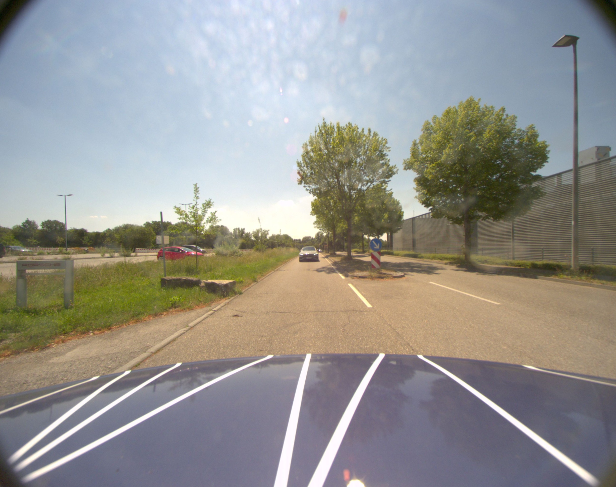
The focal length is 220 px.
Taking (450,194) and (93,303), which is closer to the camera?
(93,303)

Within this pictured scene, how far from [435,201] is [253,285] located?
14.3 metres

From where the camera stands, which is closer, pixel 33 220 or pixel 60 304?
pixel 60 304

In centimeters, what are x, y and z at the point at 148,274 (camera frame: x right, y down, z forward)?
(-687, 120, 926)

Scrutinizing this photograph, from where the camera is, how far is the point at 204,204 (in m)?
11.5

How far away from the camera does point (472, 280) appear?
840 centimetres

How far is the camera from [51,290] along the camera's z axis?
19.9 feet

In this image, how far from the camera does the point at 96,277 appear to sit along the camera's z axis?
763 centimetres

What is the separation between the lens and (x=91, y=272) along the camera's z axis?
26.7ft

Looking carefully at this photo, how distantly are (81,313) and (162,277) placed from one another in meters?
4.31

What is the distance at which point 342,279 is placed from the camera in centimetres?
962

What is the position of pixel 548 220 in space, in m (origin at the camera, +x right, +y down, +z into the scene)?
(20.88, -2.19, 18.87)

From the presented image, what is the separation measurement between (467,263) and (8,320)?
55.8ft

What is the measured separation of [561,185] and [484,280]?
1809 cm

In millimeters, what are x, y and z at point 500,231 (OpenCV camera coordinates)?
(21040, -1593, 23745)

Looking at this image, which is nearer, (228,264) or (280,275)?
(280,275)

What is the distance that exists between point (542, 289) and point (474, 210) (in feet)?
23.1

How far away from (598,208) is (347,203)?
18.2 metres

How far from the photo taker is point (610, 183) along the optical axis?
49.1ft

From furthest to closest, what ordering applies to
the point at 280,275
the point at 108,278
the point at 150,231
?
the point at 150,231
the point at 280,275
the point at 108,278

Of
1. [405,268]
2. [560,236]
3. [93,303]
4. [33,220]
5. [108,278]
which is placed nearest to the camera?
[93,303]

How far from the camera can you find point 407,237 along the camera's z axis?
4795 cm

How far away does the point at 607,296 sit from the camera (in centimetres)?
570
